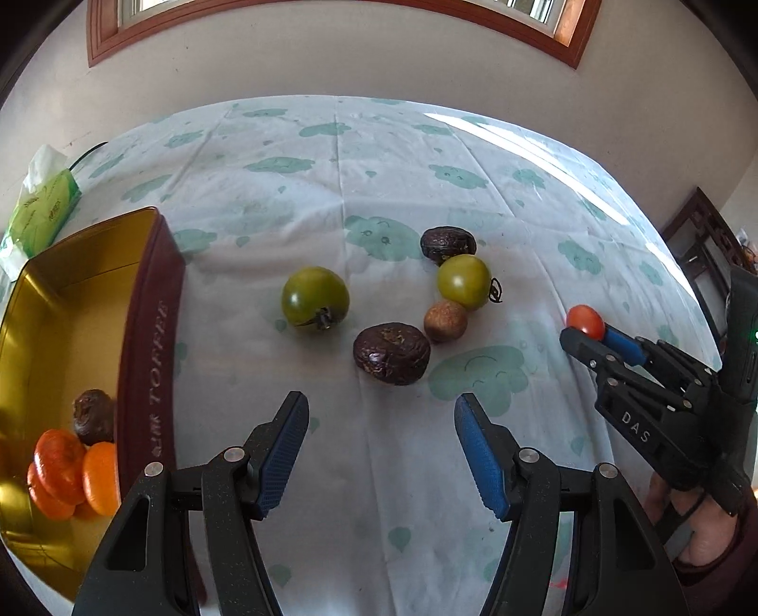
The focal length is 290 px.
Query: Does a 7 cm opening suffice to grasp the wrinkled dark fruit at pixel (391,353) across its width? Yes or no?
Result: yes
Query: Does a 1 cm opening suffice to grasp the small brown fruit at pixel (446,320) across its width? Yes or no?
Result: no
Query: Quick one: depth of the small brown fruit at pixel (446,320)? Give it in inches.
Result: ~6.2 in
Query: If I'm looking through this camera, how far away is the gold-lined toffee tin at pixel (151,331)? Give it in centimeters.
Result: ~11.5 cm
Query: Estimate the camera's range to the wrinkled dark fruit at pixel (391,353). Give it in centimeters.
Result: ~13.5 cm
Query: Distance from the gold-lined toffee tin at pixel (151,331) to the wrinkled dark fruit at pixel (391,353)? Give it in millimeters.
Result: ~124 mm
